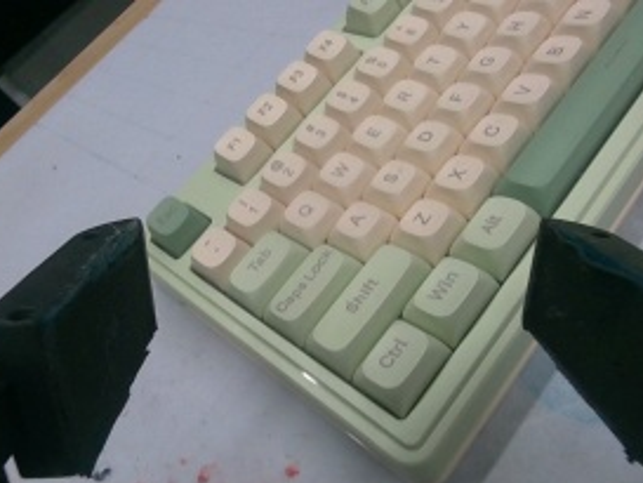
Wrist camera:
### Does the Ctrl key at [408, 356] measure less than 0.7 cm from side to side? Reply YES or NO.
NO

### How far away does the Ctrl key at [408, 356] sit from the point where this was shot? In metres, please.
0.133

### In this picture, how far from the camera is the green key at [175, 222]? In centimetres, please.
18.6

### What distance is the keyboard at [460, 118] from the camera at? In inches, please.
6.7

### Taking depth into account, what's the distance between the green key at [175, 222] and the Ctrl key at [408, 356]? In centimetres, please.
10.1

